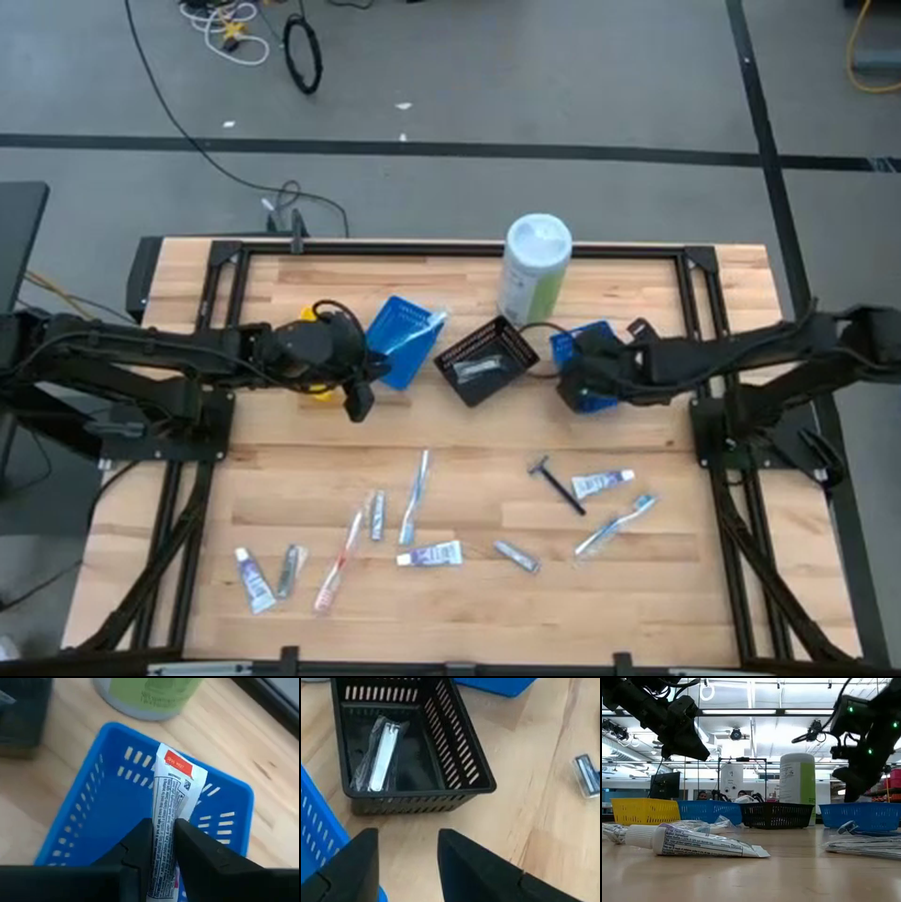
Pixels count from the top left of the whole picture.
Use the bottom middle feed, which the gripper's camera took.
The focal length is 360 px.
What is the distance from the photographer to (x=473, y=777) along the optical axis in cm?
28.7

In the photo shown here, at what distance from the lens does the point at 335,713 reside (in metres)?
0.260

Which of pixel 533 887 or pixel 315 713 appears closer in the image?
pixel 533 887

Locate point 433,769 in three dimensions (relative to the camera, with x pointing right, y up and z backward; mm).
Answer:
(-17, 19, -328)

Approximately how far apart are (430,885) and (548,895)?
0.207 metres

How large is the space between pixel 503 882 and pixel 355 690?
0.984 ft

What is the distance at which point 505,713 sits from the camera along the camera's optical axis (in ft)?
1.357

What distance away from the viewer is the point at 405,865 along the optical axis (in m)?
0.269

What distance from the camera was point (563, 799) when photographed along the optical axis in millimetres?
367

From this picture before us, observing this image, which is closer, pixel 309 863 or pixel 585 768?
pixel 309 863

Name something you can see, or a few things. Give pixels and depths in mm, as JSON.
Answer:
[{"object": "black tray", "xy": [401, 782], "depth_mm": 307}]

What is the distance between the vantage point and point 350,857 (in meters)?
0.081

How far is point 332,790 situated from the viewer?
0.282 m

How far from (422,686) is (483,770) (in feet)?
0.420

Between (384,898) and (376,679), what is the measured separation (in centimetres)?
21.8

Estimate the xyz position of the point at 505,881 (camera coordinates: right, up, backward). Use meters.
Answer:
(0.010, -0.018, -0.074)

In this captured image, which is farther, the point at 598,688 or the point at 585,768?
the point at 598,688

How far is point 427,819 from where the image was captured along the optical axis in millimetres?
300
